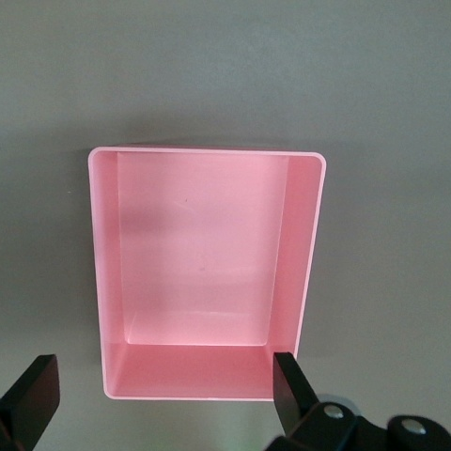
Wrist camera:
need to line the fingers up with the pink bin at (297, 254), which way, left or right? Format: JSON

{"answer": "right"}

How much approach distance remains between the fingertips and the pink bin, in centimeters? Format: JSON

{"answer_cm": 27.1}

